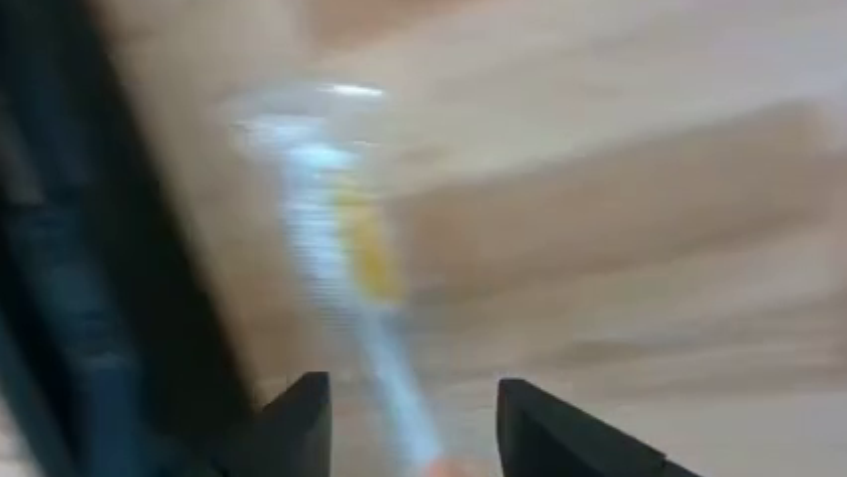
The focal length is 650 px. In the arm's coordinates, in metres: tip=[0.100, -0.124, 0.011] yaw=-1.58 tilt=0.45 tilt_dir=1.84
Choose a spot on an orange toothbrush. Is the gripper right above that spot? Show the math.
Orange toothbrush: pixel (380, 356)
Going straight down, the gripper lands at: (449, 348)
Error right in the picture ≈ -0.014 m
Error up in the picture ≈ -0.006 m
Picture right, in the arm's axes = (cos(yaw), sin(yaw)) = (cos(-1.58), sin(-1.58)) = (-0.009, -1.000)
Picture up, in the arm's axes = (-sin(yaw), cos(yaw)) = (1.000, -0.009)
Move = error right × picture right + error up × picture up = -0.014 × (-0.009, -1.000) + (-0.006) × (1.000, -0.009) = (-0.006, 0.014) m
Goal = tip + move = (0.100, -0.124) + (-0.006, 0.014) = (0.094, -0.110) m
Distance to move = √((-0.006)² + 0.014²) = 0.015 m
Lined up (within 0.02 m)? 0.015 < 0.02, so yes
